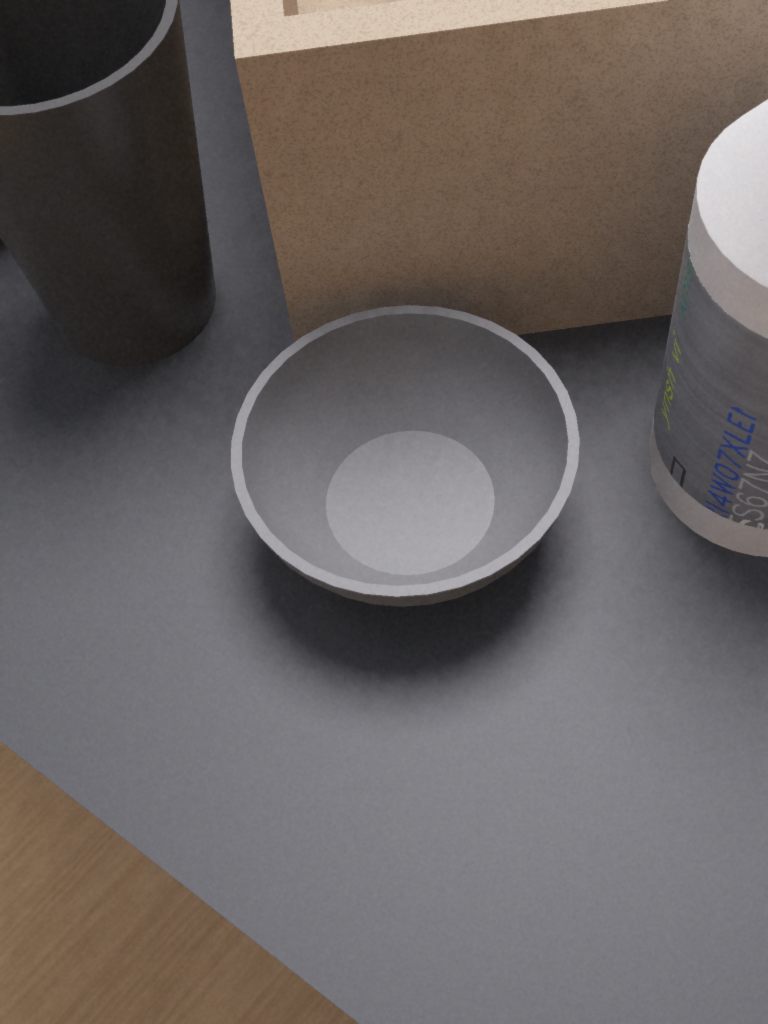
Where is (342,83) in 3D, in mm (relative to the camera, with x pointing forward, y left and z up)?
(321, 10, 106)

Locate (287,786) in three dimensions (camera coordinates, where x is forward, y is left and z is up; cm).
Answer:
(34.2, 2.5, -7.2)

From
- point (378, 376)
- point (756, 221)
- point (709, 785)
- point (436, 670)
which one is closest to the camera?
point (756, 221)

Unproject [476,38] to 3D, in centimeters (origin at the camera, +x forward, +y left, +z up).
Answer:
(31.4, -2.2, 11.5)

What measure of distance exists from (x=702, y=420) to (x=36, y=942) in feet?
2.544

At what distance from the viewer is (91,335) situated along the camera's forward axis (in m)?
0.404

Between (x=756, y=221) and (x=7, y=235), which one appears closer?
(x=756, y=221)

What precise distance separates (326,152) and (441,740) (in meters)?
0.158

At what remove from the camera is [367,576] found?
0.364 metres

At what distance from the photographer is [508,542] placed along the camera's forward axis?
36.1 cm

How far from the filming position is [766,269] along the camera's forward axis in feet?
0.916

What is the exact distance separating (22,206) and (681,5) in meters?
0.176

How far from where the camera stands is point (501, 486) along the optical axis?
37.8cm

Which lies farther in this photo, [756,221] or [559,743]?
[559,743]

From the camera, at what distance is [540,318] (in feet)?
1.338

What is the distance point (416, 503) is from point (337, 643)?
0.048 metres

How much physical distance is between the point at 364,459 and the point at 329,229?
69mm

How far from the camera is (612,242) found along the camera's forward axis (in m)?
0.382

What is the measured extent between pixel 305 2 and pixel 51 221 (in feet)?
0.652

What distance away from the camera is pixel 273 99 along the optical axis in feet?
1.060

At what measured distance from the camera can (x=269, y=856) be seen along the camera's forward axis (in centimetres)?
33.3

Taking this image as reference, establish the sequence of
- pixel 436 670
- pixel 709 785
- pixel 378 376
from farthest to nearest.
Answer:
1. pixel 378 376
2. pixel 436 670
3. pixel 709 785
